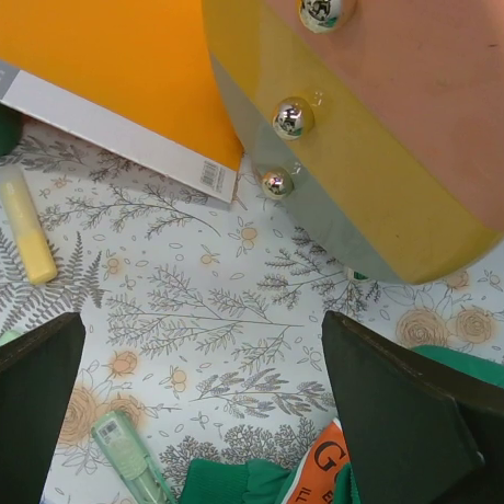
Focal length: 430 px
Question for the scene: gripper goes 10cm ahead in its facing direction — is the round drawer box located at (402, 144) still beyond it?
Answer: no
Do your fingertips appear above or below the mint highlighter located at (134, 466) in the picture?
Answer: above
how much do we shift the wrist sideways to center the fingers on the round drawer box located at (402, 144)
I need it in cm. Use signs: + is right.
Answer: 8.7
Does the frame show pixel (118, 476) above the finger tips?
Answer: no
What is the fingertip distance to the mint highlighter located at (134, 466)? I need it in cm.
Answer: 20.2
